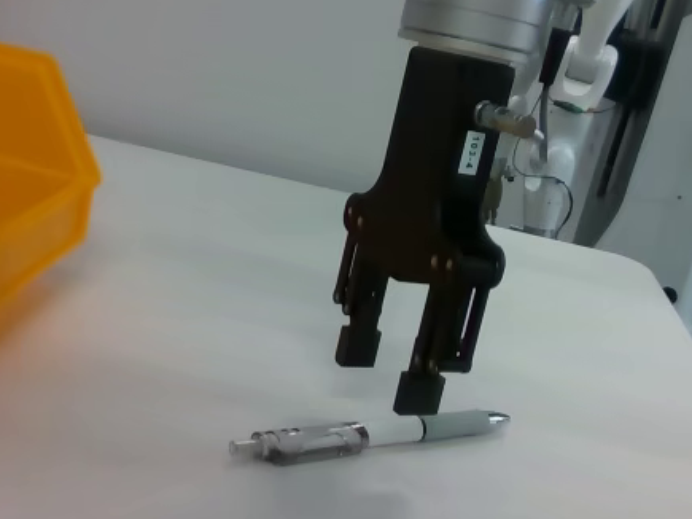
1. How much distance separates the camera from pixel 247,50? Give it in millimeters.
846 mm
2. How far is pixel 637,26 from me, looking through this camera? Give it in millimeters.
2027 mm
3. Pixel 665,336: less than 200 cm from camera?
yes
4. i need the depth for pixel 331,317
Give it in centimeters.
57.8 cm
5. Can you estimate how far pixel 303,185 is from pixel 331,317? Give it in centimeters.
27.7 cm
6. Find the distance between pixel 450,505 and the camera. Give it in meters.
0.417 m
